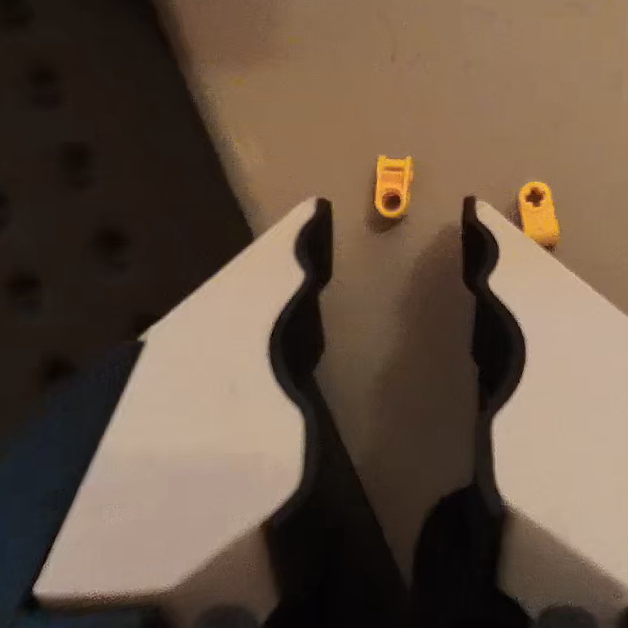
Operator: how far is the point at <354, 156> from the point at <537, 478> in real life
Round it. Answer in a sentence.
Robot: The point at <537, 478> and the point at <354, 156> are 11 cm apart.
Operator: I'm trying to tell which is farther from the camera, the point at <537, 478> or the point at <380, 232>. Answer in a sentence.
Robot: Of the point at <537, 478> and the point at <380, 232>, the more remote from the camera is the point at <380, 232>.
Operator: Between the point at <489, 239> and the point at <62, 461>, which is at greater depth? Answer in a sentence.
Robot: Of the point at <489, 239> and the point at <62, 461>, the one sitting further away is the point at <489, 239>.
Operator: Tell me the depth offset from the point at <256, 338> to the point at <354, 156>. Round it. Answer in a sentence.
Robot: In this image, the point at <354, 156> is behind the point at <256, 338> by roughly 7 cm.
Operator: What distance is the point at <303, 261> from the camera at? Round it. Answer in a sentence.
Robot: From the viewpoint of this photo, the point at <303, 261> is 11 cm away.
Operator: If you measured straight from the point at <62, 461> to the point at <256, 338> with a ruler, what would you get? Round it. Answer in a sentence.
Robot: The 3D distance between the point at <62, 461> and the point at <256, 338> comes to 3 cm.
Operator: Tell me the distance between the point at <489, 239> and the point at <303, 261>. Round it. Answer in a sentence.
Robot: The distance separating the point at <489, 239> and the point at <303, 261> is roughly 3 cm.
